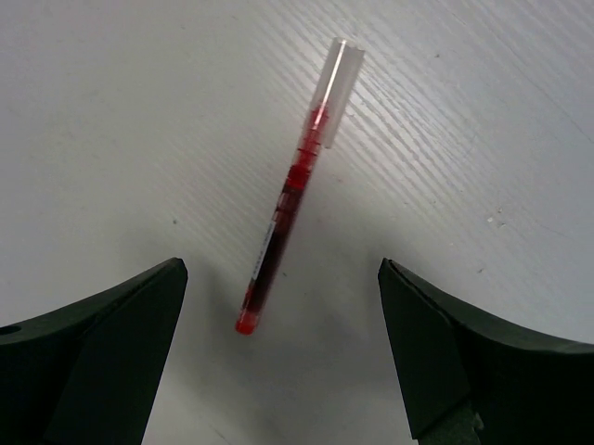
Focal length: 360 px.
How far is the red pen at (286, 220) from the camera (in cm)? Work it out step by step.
True size ≈ 14.3 cm
Edges: (247, 334), (349, 44)
Size in pixels = √((349 − 247)² + (334 − 44)²) = 307 px
Depth = focal length × true size / size in pixels = 360 × 14.3 / 307 = 16.8 cm
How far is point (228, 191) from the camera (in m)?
0.175
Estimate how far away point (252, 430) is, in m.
0.192
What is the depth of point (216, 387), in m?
0.191
